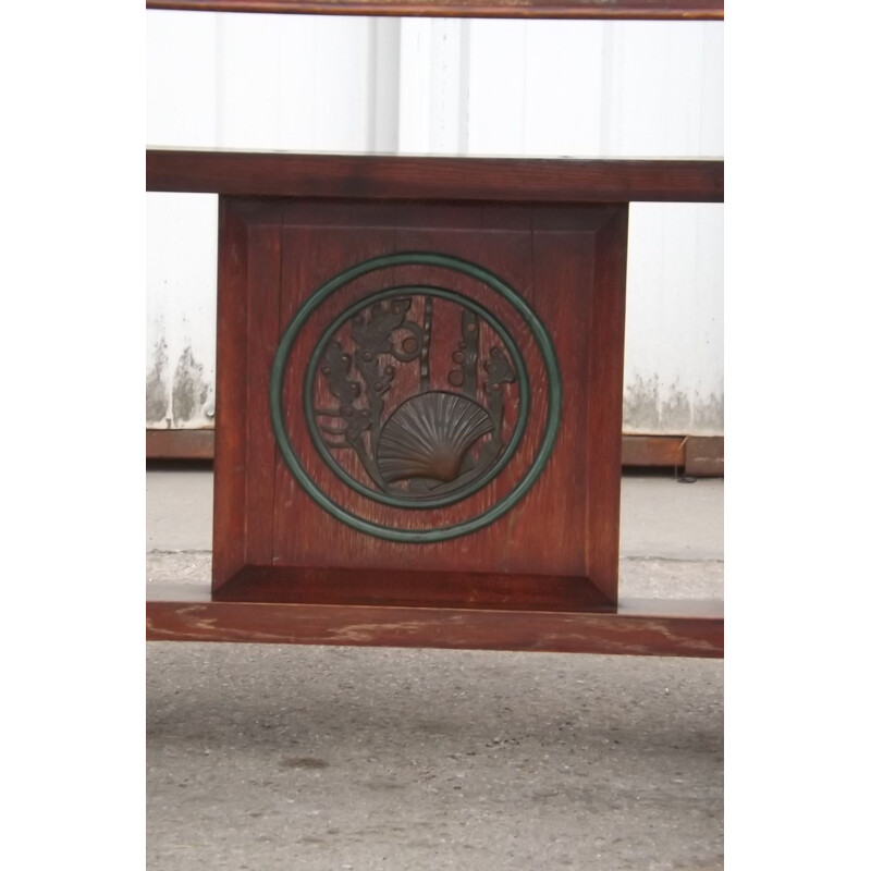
The wooden beam base at pixel (x=442, y=627): more than 6 feet from the lens or not? Answer: No.
what is distance of the carved floral ornament to the camera
Round it. Answer: 4 feet or so.
Guess how far the green painted circle at pixel (x=517, y=487) is from the lens. Round it. Answer: The green painted circle at pixel (x=517, y=487) sits about 4 feet away.
